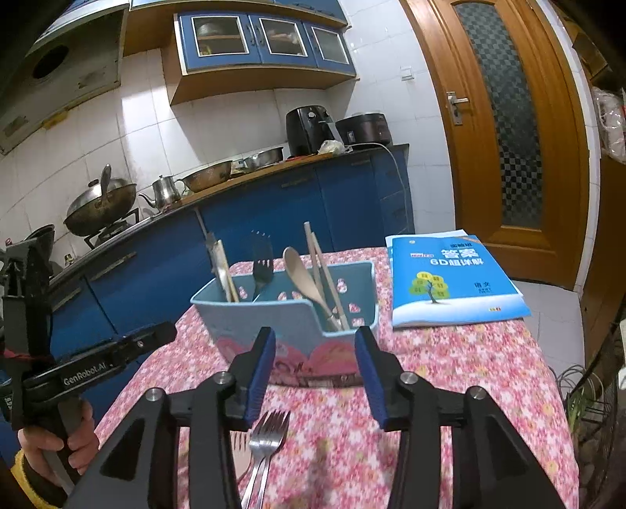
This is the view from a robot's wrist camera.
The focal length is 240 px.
(1) please estimate depth for the point at (x=175, y=117)
Solution: 84.5 centimeters.
(2) Which lies at a shorter distance from the camera: the point at (x=245, y=417) or the point at (x=151, y=103)?
Solution: The point at (x=245, y=417).
(3) what's the real distance the point at (x=348, y=442) to the point at (x=151, y=103)
Solution: 137.6 centimeters.
(4) Is the point at (x=348, y=442) nearer the camera than the point at (x=147, y=322), or is it the reverse?
Solution: The point at (x=348, y=442).
(5) What distance is the point at (x=166, y=294) from the camera at?
Solution: 58.5 centimeters.
(6) Checking: how far is the point at (x=166, y=294) from the point at (x=175, y=117)?
Solution: 89.6 centimeters.
